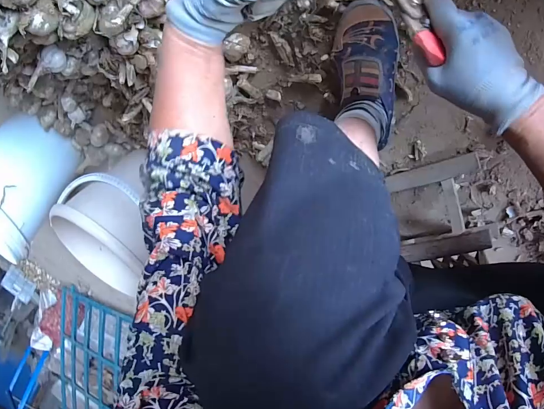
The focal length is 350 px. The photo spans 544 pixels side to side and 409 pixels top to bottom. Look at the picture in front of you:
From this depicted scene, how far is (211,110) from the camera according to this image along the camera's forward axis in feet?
0.995

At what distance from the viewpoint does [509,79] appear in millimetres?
217

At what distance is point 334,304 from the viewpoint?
0.166 m

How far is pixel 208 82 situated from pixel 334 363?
0.817 feet

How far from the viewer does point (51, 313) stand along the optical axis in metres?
2.924

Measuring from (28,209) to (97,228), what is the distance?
255 mm

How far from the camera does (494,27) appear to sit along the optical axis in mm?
207

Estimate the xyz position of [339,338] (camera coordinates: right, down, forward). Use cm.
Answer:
(3.1, 6.3, 15.3)

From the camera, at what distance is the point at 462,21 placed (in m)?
0.210

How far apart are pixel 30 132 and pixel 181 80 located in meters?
0.681

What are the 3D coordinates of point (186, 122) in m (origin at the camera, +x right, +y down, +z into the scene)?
(-0.074, -0.070, 0.290)

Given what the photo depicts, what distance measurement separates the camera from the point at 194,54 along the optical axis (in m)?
0.277

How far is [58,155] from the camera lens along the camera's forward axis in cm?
76.0

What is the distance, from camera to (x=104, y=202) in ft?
2.220

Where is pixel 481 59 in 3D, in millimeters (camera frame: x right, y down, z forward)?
(161, -109, 216)
